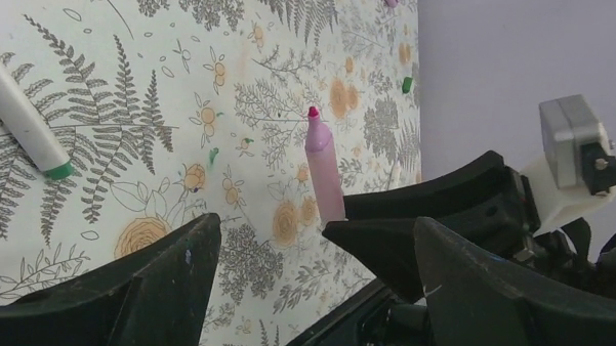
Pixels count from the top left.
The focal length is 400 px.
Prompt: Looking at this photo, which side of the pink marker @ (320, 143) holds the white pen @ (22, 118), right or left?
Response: Left

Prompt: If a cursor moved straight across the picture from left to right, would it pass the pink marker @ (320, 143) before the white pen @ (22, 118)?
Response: No

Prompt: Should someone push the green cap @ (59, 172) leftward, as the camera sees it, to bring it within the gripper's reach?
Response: No

